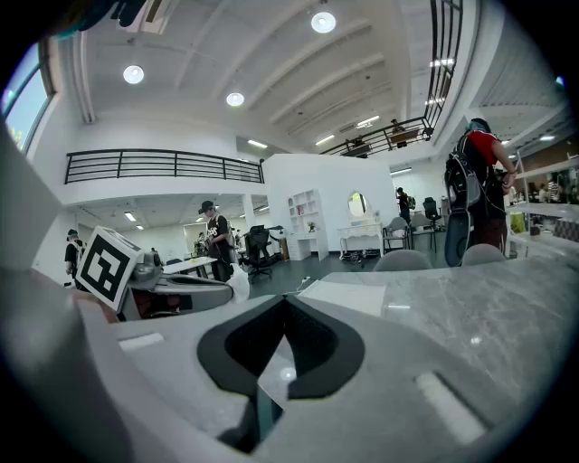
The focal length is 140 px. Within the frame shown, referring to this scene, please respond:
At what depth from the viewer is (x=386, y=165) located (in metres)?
2.66

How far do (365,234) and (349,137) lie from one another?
6547 millimetres

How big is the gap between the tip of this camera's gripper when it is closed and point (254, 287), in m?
2.69

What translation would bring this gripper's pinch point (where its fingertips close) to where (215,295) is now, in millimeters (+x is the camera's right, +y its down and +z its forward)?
(-84, 32, 46)

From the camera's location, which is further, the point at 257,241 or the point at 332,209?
the point at 332,209

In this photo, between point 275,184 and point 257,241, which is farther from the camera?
point 275,184

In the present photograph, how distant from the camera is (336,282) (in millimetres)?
613

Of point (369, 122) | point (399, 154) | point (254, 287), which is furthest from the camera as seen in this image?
point (369, 122)

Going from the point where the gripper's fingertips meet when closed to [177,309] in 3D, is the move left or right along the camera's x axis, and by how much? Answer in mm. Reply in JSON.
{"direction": "left", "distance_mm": 123}

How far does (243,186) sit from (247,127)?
2979mm

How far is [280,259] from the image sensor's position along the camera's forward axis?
4.10m

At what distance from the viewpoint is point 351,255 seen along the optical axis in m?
2.95

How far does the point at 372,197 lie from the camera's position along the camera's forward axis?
2.93 m

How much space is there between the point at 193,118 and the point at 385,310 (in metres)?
6.31

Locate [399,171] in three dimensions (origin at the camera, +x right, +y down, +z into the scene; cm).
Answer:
(426.9, -218.8, 413.9)

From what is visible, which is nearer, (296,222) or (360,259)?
(360,259)

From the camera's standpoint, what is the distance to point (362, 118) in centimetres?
542.0

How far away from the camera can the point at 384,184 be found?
9.014 ft

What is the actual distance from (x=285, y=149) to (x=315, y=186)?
13.134 ft

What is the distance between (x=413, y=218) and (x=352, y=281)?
3305 millimetres

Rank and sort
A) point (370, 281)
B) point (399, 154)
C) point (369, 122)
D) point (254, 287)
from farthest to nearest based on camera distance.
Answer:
point (369, 122), point (399, 154), point (254, 287), point (370, 281)

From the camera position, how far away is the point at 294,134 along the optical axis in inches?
267.57

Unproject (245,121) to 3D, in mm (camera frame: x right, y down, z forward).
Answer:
(-1807, -4631, 4895)

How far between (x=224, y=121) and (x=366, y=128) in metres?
6.87

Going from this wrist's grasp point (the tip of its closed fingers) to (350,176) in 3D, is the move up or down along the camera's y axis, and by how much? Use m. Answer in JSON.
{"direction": "up", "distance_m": 1.372}

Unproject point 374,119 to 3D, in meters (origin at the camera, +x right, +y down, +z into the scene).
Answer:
(4.452, -5.604, 5.225)

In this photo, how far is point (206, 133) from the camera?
3.84 m
